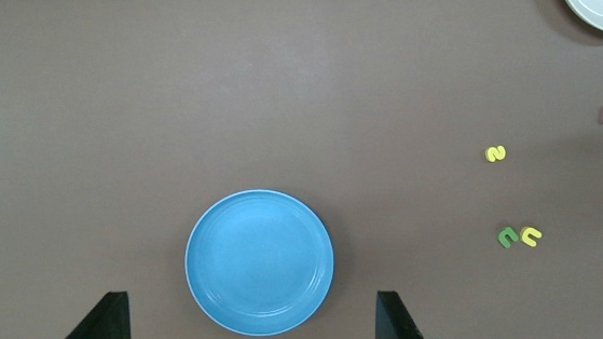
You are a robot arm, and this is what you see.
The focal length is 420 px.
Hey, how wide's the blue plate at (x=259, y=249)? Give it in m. 0.197m
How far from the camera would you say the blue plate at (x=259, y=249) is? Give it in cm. 57.3cm
